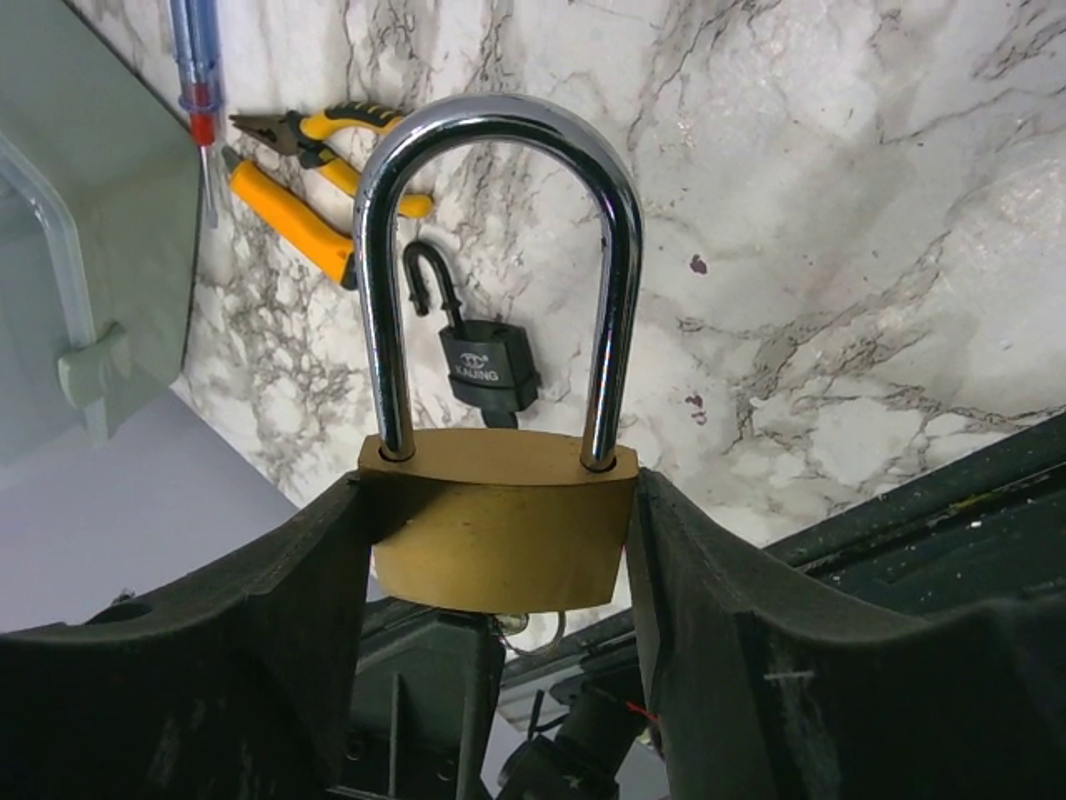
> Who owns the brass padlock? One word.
Unknown
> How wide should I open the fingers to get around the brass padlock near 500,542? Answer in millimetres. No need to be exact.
45mm
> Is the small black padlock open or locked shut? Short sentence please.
The small black padlock is open.
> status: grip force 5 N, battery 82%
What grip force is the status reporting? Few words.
5 N
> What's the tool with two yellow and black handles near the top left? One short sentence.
It's a pair of pliers.
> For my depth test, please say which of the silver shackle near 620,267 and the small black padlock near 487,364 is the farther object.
The small black padlock
